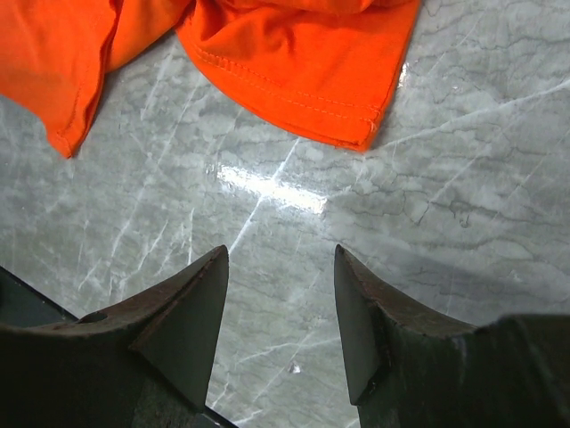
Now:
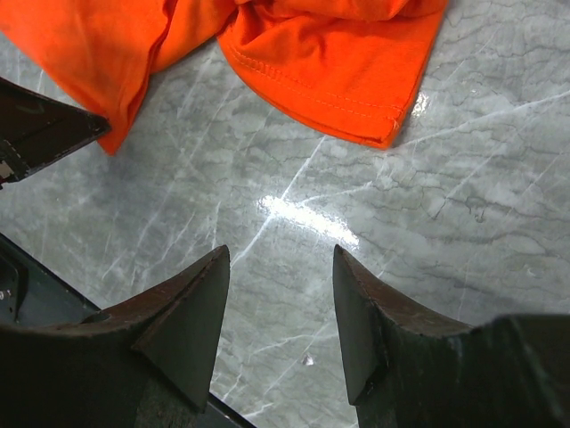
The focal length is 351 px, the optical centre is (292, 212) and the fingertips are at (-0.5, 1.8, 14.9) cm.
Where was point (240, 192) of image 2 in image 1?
[214, 198]
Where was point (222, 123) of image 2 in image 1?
[189, 125]
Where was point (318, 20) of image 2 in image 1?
[284, 11]
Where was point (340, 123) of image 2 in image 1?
[314, 125]
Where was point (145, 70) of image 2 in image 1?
[100, 69]
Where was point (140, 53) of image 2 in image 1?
[91, 50]
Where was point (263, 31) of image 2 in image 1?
[225, 24]
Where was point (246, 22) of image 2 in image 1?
[205, 14]
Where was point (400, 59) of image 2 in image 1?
[375, 53]
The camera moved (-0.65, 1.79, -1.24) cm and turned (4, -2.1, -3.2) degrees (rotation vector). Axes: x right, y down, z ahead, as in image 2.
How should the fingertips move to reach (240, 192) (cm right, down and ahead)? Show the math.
In image 1: (214, 198)
Lens distortion: small
With the camera's turn undone = (214, 198) rotated by (-4, 2.1, 3.2) degrees = (228, 219)
Parallax in y = 219 − 192 = 27 px
Pixels from centre = 219 − 212 = 7 px
Depth = (focal length × move down − pixels from centre × move ahead) ÷ parallax = (351 × 1.79 − 7 × (-1.24)) ÷ 27 = (628.29 − (-8.68)) ÷ 27 = 636.97 ÷ 27 = 23.6 cm
Right of the camera = (x − centre x) × depth ÷ focal length = (240 − 292) × 23.6 ÷ 351 = -3.5 cm
Down from the camera = (y − centre y) × depth ÷ focal length = (192 − 212) × 23.6 ÷ 351 = -1.3 cm
From the fingertips = (right, down, depth) − fingertips = (-3.5, -1.3, 23.6) − (-0.5, 1.8, 14.9) = (-3.0, -3.1, 8.7) cm
Would closing now pinch that exact spot? no
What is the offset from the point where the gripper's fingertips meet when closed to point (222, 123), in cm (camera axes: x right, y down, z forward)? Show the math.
In image 1: (189, 125)
Lens distortion: small
With the camera's turn undone = (189, 125) rotated by (-4, 2.1, 3.2) degrees = (208, 146)
Parallax in y = 146 − 123 = 23 px
Pixels from centre = 146 − 212 = -66 px
Depth = (focal length × move down − pixels from centre × move ahead) ÷ parallax = (351 × 1.79 − (-66) × (-1.24)) ÷ 23 = (628.29 − 81.84) ÷ 23 = 546.45 ÷ 23 = 23.8 cm
Right of the camera = (x − centre x) × depth ÷ focal length = (222 − 292) × 23.8 ÷ 351 = -4.7 cm
Down from the camera = (y − centre y) × depth ÷ focal length = (123 − 212) × 23.8 ÷ 351 = -6.0 cm
From the fingertips = (right, down, depth) − fingertips = (-4.7, -6.0, 23.8) − (-0.5, 1.8, 14.9) = (-4.2, -7.8, 8.9) cm
Would closing now pinch that exact spot? no
